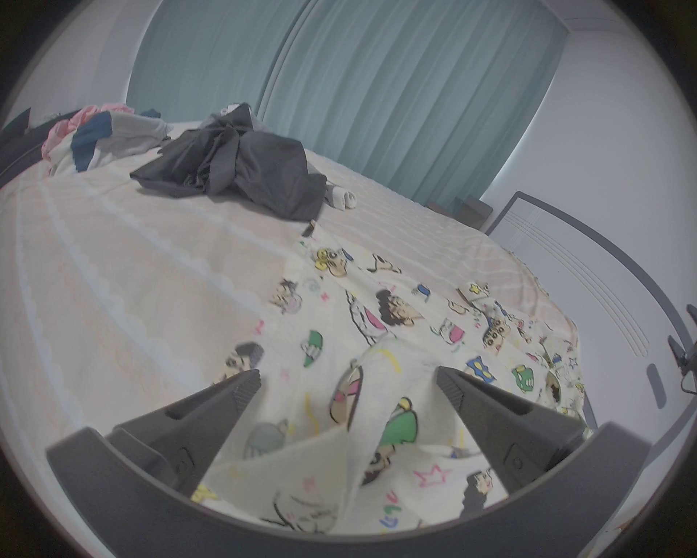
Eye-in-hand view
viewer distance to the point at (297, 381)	116 millimeters
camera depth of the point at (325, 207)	369 millimeters
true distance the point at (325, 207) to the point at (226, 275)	266 millimeters
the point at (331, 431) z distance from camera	97 millimeters
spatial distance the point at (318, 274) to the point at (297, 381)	106 millimeters
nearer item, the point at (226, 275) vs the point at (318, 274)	the point at (226, 275)
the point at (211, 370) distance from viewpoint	97 millimeters
